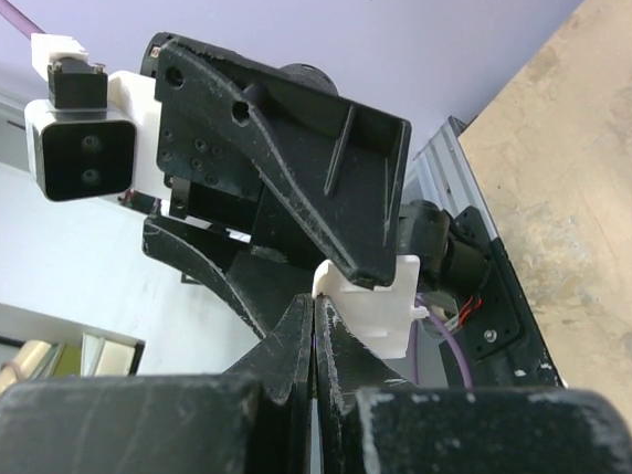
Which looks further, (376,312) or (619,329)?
(619,329)

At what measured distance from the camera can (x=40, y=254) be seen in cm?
234.7

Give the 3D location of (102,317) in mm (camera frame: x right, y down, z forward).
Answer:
(-1135, 429, 2291)

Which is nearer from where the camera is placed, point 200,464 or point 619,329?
point 200,464

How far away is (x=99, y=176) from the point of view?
204 millimetres

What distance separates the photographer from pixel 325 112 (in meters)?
0.168

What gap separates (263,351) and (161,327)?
251.2cm

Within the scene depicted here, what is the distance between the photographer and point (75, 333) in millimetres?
2270

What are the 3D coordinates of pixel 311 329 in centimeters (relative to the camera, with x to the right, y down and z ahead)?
(-0.1, 2.3, 10.8)

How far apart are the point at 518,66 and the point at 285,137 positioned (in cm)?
59.6

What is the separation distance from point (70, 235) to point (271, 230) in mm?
2681

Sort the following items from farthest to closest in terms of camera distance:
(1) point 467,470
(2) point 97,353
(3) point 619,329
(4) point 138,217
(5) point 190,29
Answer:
(4) point 138,217 > (2) point 97,353 > (5) point 190,29 > (3) point 619,329 > (1) point 467,470

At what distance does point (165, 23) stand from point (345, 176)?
1.823 feet

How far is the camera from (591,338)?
14.94 inches

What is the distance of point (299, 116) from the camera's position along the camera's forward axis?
0.169 m

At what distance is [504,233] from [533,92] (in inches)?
7.67

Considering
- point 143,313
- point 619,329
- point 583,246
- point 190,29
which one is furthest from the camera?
point 143,313

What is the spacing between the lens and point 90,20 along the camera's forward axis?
58.9cm

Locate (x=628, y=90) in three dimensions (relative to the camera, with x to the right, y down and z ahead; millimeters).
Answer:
(315, -148, 435)

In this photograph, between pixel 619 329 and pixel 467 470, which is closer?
pixel 467 470

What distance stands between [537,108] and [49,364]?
2.314m

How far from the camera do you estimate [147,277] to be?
2554 mm

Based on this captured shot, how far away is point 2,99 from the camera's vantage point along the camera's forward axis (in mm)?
668
